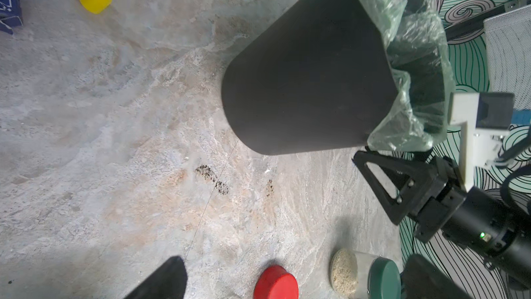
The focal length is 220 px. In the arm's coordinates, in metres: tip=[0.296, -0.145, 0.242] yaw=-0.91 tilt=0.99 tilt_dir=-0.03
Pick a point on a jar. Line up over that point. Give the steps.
Jar: pixel (363, 275)
Going straight down, the gripper lands at: (154, 219)
Gap right in the image ≈ 0.329 m
Gap up in the image ≈ -0.109 m
Image right, in the arm's axes = (cos(yaw), sin(yaw)) = (cos(-0.91), sin(-0.91)) = (0.614, -0.790)
Image up, in the arm's axes = (-sin(yaw), cos(yaw)) = (0.790, 0.614)
Move = gap right * image right + gap up * image up = 0.329 * (0.614, -0.790) + (-0.109) * (0.790, 0.614) = (0.116, -0.327) m
New position = tip + move = (0.296, -0.145) + (0.116, -0.327) = (0.412, -0.472) m
Length of the move = sqrt(0.116^2 + (-0.327)^2) = 0.347 m
Lined up already (within 0.02 m)? 0.347 >= 0.02, so no
